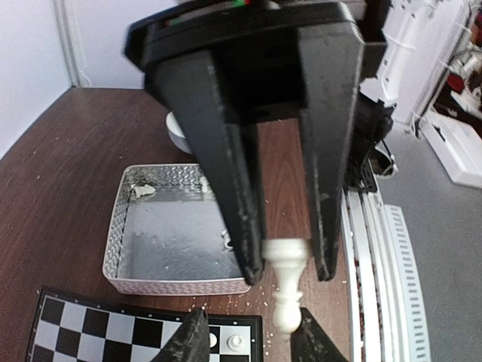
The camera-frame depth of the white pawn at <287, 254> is 0.08 m.
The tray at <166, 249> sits 0.25 m from the gripper's fingertips.
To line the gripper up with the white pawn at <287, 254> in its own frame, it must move 0.04 m up.
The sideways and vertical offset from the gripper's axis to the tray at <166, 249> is 0.11 m left and 0.11 m down.
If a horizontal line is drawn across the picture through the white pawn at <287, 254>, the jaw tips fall below it.
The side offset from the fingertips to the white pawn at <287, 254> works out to 0.01 m right.
